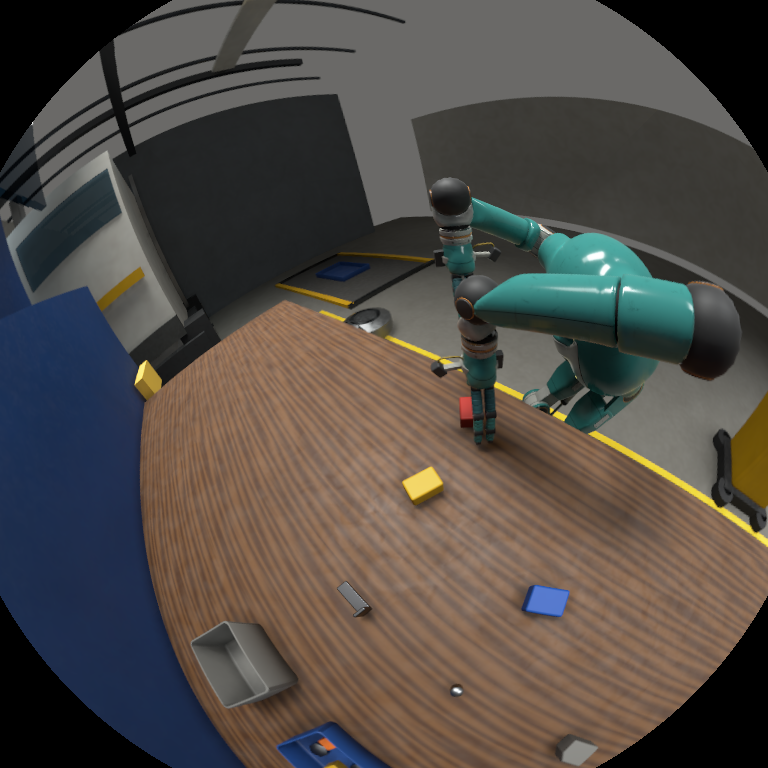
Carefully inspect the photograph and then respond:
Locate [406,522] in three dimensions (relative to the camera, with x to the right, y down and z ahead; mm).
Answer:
(38, 232, 400)

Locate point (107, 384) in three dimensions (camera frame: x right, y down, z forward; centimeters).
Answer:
(-113.3, 0.2, 65.6)

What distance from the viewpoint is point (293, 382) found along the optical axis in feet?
2.463

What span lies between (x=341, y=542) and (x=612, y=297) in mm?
500

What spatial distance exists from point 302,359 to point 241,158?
19.402ft

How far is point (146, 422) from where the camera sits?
2.683 feet

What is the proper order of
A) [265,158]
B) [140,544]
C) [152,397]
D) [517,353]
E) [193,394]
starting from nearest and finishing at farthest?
[140,544]
[193,394]
[152,397]
[517,353]
[265,158]

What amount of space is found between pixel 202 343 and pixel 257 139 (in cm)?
475.8

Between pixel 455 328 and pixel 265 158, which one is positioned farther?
pixel 265 158

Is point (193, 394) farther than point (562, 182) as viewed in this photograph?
No

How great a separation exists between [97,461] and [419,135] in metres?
10.238

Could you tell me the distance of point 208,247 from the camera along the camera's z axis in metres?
4.008

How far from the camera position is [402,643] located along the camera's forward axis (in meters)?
0.250

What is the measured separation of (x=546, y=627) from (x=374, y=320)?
7.516ft

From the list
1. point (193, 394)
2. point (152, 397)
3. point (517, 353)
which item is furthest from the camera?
point (517, 353)

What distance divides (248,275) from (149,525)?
569.3cm

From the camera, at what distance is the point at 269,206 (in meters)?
4.447

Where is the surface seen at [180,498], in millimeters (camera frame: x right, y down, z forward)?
(-542, 305, 511)

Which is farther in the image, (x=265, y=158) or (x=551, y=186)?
(x=551, y=186)

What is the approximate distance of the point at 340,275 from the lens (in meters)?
4.023

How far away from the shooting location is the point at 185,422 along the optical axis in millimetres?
742

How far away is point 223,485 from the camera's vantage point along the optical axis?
524mm

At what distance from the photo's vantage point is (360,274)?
384.8 cm
